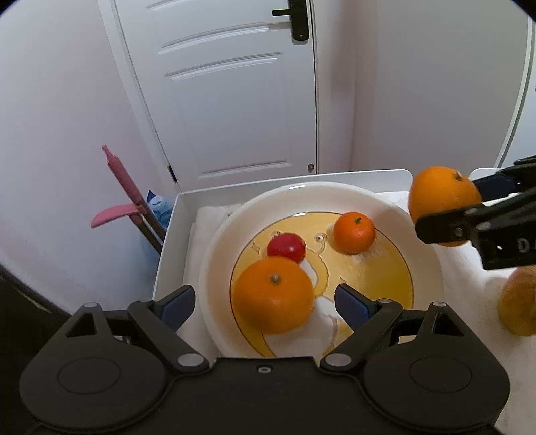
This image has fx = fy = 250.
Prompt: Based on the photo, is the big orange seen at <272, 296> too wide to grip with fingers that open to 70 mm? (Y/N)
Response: N

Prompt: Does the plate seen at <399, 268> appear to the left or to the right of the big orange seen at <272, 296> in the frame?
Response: right

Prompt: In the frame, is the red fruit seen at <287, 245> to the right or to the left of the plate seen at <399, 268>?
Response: left

